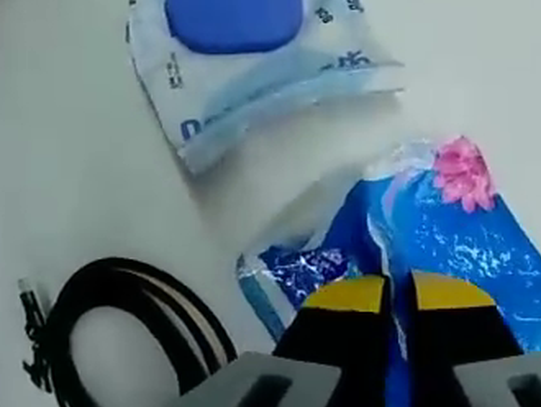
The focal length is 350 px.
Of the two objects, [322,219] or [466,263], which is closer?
[466,263]

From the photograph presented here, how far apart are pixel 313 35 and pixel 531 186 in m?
0.126

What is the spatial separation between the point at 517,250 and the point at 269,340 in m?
0.104

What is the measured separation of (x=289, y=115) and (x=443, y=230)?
8.3 cm

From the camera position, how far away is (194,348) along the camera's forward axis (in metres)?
0.135

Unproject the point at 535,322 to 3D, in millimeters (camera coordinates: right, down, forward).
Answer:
(96, 55, 104)

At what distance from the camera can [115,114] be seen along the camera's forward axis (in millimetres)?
174

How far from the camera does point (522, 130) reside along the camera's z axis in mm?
128

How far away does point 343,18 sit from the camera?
0.149m

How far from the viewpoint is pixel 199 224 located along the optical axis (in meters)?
0.151

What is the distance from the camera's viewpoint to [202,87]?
15.1 cm

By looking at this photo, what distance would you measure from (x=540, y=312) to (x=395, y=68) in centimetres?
12.0

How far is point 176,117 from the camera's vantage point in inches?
5.60

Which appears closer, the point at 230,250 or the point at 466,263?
the point at 466,263

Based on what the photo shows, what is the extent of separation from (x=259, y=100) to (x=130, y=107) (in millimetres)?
88

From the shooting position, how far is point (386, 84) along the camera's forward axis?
0.128 m

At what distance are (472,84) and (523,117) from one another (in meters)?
0.031

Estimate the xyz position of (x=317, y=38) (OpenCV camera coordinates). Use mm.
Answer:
(19, -77, 150)

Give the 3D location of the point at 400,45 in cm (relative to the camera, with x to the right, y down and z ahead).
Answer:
(6.3, -7.8, 15.0)

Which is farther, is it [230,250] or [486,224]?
[230,250]

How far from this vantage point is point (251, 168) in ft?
0.495
